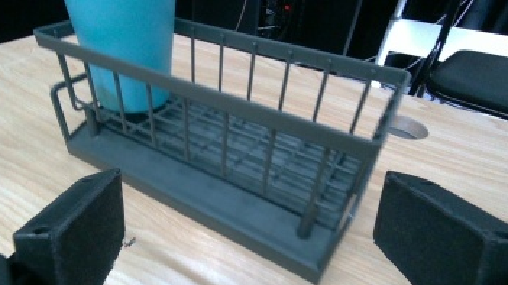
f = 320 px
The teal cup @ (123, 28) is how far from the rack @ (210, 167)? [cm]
10.8cm
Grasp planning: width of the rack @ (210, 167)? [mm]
134mm
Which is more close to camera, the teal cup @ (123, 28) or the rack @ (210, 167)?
the teal cup
